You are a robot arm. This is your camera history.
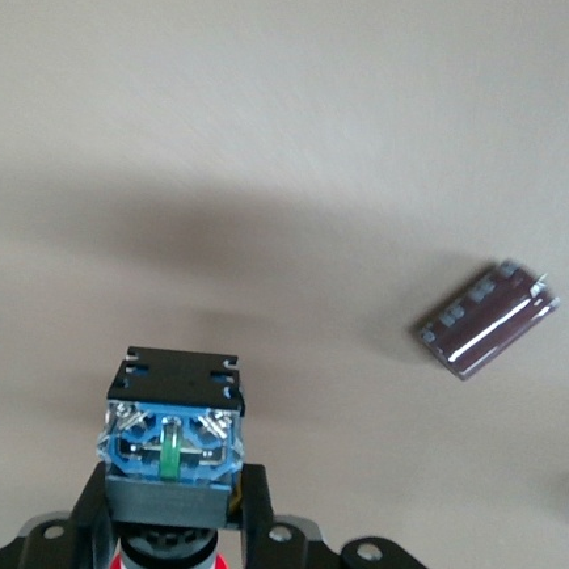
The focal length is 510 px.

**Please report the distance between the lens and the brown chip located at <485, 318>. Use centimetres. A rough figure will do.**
Around 22 cm.

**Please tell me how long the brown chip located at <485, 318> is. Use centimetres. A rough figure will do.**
Around 5 cm long.

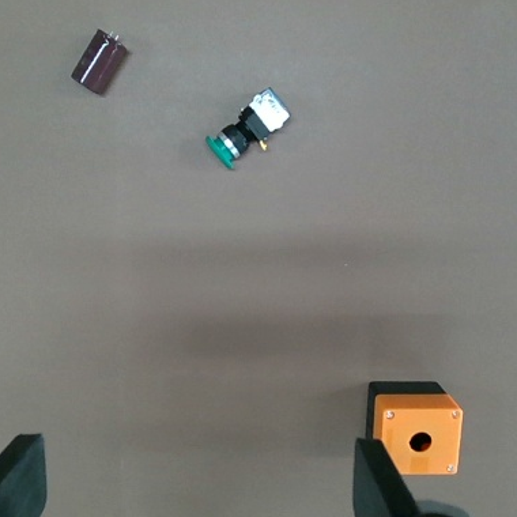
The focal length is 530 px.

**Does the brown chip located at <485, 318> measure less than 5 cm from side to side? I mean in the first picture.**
Yes.

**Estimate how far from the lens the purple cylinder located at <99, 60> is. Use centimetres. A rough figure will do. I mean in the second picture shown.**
The purple cylinder located at <99, 60> sits about 48 cm away.

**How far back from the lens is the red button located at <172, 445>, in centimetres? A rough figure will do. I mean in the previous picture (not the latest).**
Somewhere near 13 cm.

